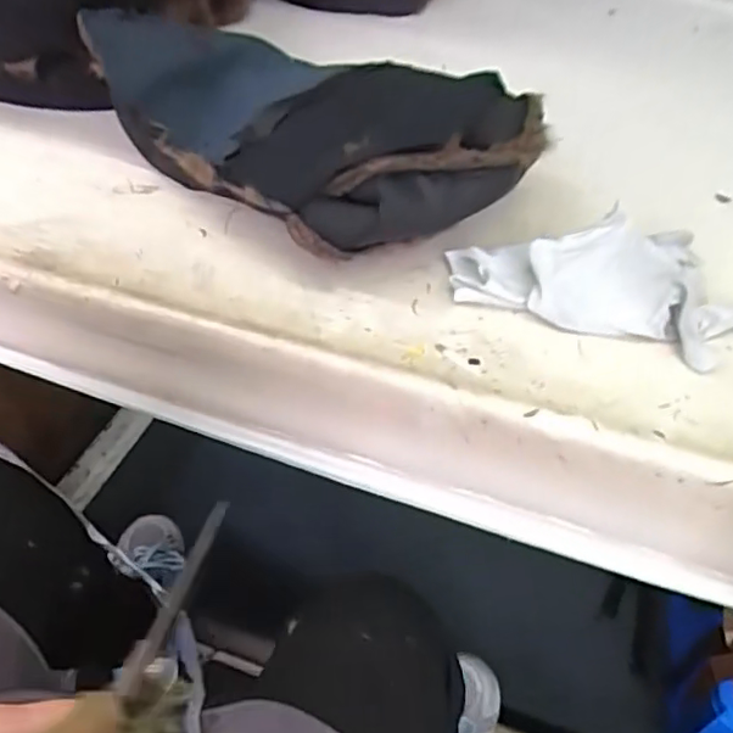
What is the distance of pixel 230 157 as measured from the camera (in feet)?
1.70

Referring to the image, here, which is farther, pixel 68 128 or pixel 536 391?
pixel 68 128

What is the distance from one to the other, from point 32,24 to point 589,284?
462 millimetres

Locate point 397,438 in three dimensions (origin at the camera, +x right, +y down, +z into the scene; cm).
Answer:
(2.0, 4.6, 45.2)

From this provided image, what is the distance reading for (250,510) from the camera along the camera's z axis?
3.952 ft

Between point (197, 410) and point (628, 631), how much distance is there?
87.8 centimetres

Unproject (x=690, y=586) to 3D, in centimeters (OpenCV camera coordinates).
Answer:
(20.3, 13.8, 44.5)

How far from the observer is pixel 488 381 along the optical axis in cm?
41.9

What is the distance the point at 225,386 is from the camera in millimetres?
480

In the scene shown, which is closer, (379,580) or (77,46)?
(379,580)

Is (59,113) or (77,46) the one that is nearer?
(77,46)

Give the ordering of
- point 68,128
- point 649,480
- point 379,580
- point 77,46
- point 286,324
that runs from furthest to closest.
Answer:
point 68,128
point 77,46
point 379,580
point 286,324
point 649,480

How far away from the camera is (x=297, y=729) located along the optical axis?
0.40m

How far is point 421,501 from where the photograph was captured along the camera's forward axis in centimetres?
48.0

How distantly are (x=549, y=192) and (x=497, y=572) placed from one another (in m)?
0.76

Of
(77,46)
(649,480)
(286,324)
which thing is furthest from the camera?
(77,46)

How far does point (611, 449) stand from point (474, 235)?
0.680ft

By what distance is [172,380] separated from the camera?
0.50 m

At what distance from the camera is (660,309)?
44.4 centimetres

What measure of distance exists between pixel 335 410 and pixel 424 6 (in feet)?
2.01

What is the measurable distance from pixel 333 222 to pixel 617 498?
242mm

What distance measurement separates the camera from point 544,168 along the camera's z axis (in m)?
0.58

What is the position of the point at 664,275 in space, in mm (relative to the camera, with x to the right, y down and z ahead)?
(184, -56, 445)
